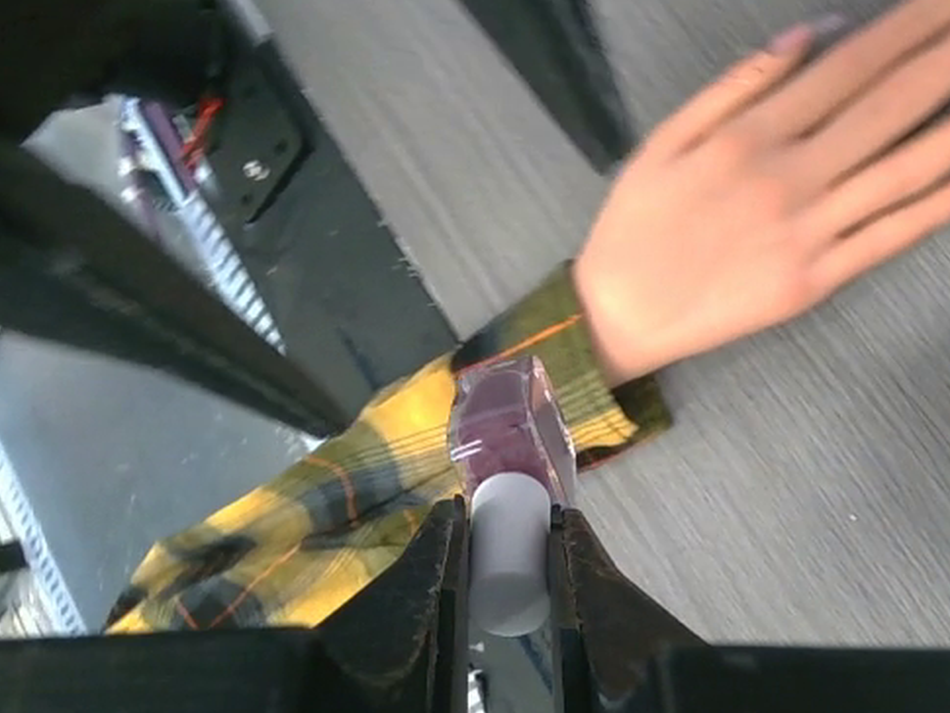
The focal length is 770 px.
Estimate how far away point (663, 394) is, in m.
0.32
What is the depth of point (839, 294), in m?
0.27
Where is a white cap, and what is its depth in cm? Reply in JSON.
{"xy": [510, 598], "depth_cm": 13.0}
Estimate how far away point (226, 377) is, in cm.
12.8
